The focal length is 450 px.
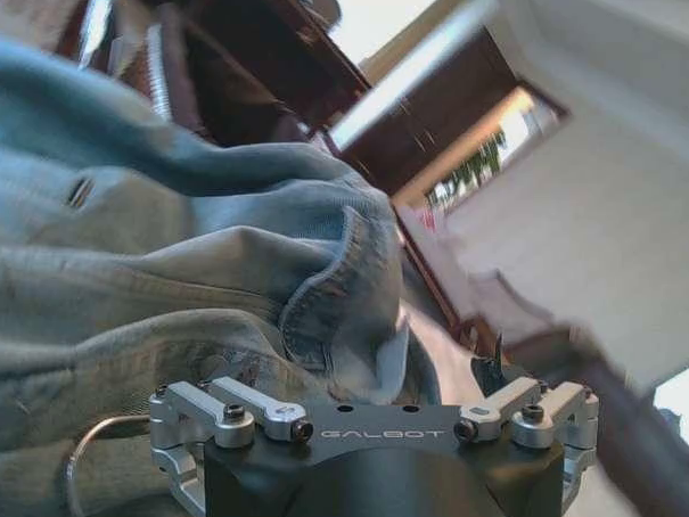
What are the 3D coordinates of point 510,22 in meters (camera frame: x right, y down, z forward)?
(1.621, -2.307, 4.322)

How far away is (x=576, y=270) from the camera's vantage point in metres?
3.502

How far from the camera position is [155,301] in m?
0.233

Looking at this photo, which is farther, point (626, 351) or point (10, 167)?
point (626, 351)

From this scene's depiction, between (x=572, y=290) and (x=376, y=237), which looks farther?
(x=572, y=290)

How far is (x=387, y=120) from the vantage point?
4.591 metres

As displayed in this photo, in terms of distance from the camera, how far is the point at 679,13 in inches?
108.11

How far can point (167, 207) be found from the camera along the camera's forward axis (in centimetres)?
31.1

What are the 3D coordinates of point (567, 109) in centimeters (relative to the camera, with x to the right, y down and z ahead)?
(209.7, -139.9, 416.1)

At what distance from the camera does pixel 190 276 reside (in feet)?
0.832

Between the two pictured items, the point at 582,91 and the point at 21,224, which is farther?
the point at 582,91

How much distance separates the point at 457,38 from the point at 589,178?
1815 mm

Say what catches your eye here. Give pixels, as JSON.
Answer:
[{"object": "thin silver hook", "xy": [80, 448]}]

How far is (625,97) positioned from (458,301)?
2.353m

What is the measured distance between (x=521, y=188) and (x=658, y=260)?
1326 mm

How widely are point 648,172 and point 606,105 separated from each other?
0.829m

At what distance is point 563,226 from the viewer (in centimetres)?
372.5

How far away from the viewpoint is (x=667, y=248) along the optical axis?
3.163 metres
